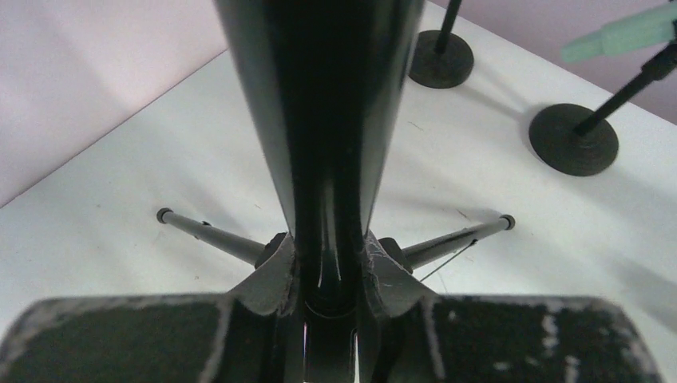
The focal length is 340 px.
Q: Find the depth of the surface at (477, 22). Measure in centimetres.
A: It's roughly 61.7 cm from the lens.
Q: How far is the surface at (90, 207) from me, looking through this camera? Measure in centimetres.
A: About 41.3 cm.
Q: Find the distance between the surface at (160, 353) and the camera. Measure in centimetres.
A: 3.1 cm.
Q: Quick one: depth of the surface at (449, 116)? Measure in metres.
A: About 0.483 m from the camera.
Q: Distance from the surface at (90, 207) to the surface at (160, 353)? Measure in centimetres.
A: Estimated: 47.8 cm.
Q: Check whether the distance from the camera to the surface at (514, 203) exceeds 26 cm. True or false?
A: True.
